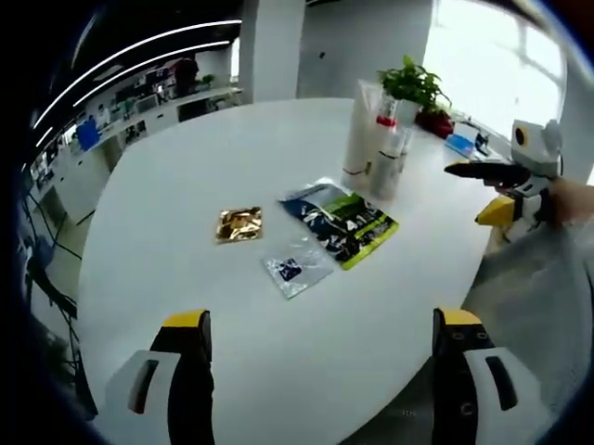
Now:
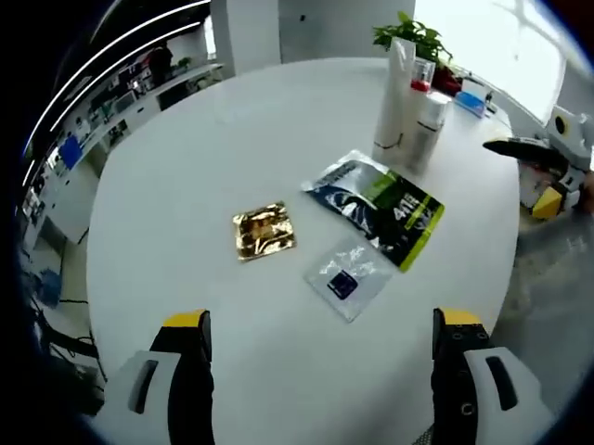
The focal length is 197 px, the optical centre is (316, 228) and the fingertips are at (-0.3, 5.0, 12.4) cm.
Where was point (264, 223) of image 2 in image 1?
[242, 219]
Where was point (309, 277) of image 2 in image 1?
[265, 261]
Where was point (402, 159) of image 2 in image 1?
[368, 185]
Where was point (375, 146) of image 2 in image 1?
[344, 172]
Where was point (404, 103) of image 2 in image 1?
[368, 135]
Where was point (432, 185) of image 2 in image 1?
[397, 210]
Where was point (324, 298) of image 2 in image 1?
[272, 278]
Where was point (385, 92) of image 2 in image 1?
[350, 125]
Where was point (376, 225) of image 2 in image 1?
[329, 231]
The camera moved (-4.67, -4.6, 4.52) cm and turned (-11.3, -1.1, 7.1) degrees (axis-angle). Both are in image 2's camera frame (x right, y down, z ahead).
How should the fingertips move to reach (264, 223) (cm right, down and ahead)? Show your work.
Match in image 1: (242, 219)
Lens distortion: small
With the camera's turn undone = (242, 219) rotated by (11.3, 1.1, -7.1) degrees = (242, 189)
Parallax in y = 189 − 223 = -34 px
Pixels from centre = 189 − 228 = -39 px
Depth = (focal length × move down − pixels from centre × move ahead) / parallax = (197 × (-4.6) − (-39) × 4.52) / (-34) = (-906.2 − (-176.28)) / (-34) = -729.92 / (-34) = 21.5 cm
Right of the camera = (x − centre x) × depth / focal length = (264 − 316) × 21.5 / 197 = -5.7 cm
Down from the camera = (y − centre y) × depth / focal length = (223 − 228) × 21.5 / 197 = -0.5 cm
From the fingertips = (right, down, depth) − fingertips = (-5.7, -0.5, 21.5) − (-0.3, 5.0, 12.4) = (-5.4, -5.5, 9.1) cm
Would closing now pinch that exact spot? no
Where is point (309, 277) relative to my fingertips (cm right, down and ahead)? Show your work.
Match in image 1: (265, 261)
Lens distortion: small
With the camera's turn undone = (265, 261) rotated by (11.3, 1.1, -7.1) degrees = (272, 228)
Parallax in y = 228 − 277 = -49 px
Pixels from centre = 228 − 228 = 0 px
Depth = (focal length × move down − pixels from centre × move ahead) / parallax = (197 × (-4.6) − 0 × 4.52) / (-49) = (-906.2 − 0) / (-49) = -906.2 / (-49) = 18.5 cm
Right of the camera = (x − centre x) × depth / focal length = (309 − 316) × 18.5 / 197 = -0.7 cm
Down from the camera = (y − centre y) × depth / focal length = (277 − 228) × 18.5 / 197 = 4.6 cm
From the fingertips = (right, down, depth) − fingertips = (-0.7, 4.6, 18.5) − (-0.3, 5.0, 12.4) = (-0.4, -0.4, 6.1) cm
Would closing now pinch that exact spot? no
